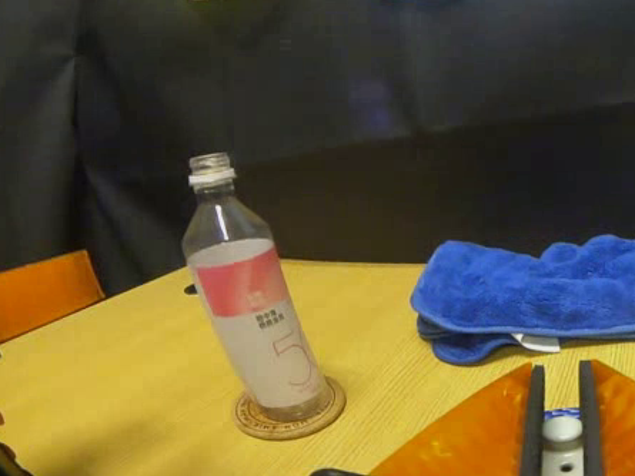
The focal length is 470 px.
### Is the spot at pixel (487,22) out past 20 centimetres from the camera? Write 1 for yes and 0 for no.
1

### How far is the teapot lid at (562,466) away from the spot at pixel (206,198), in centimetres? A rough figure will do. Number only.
23

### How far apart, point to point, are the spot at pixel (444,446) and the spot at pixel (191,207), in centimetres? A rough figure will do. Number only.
66

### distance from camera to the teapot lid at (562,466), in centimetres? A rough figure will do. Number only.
9

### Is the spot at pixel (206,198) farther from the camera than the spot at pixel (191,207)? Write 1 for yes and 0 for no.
0

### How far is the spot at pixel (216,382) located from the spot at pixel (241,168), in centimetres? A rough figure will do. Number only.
38

